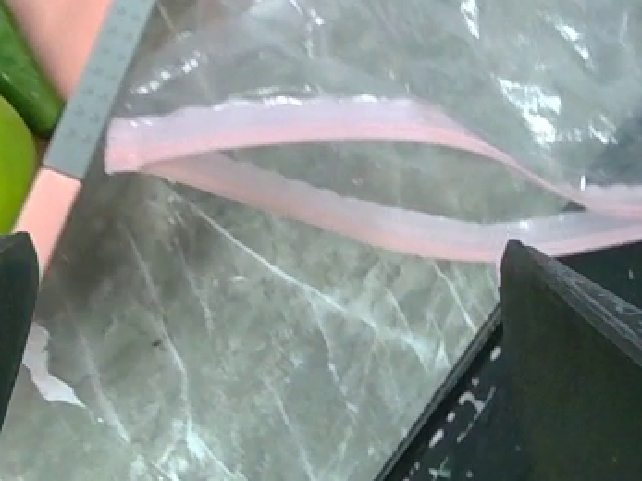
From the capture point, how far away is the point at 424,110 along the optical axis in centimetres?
22.5

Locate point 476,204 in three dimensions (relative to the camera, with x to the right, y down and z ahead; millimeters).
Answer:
(65, -16, 339)

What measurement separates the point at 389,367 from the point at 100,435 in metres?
0.111

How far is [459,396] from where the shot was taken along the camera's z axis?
0.327 m

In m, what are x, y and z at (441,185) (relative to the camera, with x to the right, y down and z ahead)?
(0.050, -0.023, 0.335)

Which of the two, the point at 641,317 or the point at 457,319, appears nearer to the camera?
the point at 641,317

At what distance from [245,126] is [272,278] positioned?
0.341 ft

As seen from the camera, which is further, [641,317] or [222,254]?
[222,254]

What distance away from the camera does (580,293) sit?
0.115 meters

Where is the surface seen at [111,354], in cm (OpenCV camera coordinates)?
(-7.5, 4.0, 28.7)

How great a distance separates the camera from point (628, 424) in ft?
0.309

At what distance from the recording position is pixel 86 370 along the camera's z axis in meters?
0.284

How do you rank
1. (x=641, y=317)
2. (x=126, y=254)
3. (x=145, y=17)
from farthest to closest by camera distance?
1. (x=126, y=254)
2. (x=145, y=17)
3. (x=641, y=317)

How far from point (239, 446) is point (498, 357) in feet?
0.365

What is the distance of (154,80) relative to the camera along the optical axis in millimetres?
231

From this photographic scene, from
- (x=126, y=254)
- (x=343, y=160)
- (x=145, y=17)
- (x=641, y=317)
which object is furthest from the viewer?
(x=343, y=160)

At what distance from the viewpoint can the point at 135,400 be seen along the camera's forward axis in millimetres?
289

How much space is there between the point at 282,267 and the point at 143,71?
0.105 m

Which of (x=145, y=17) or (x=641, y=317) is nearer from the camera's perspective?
(x=641, y=317)

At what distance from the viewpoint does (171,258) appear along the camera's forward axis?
0.298m

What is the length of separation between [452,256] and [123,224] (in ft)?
0.430

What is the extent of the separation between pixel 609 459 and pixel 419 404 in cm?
22.4

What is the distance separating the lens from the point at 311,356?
310mm
